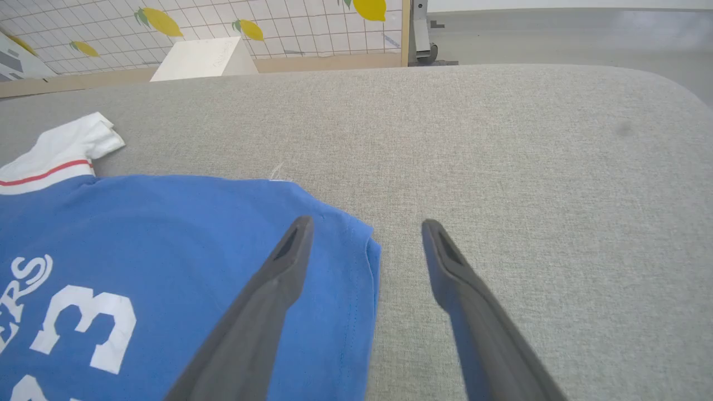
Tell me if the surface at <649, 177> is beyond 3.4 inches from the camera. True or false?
True
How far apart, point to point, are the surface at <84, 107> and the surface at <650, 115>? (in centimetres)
approx 66.1 centimetres
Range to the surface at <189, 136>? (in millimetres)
Looks like 289 millimetres.
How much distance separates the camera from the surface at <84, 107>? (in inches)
It's roughly 13.8 inches from the lens.
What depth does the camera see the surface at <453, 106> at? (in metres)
It's 0.276 metres away.
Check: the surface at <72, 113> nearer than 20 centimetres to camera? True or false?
False
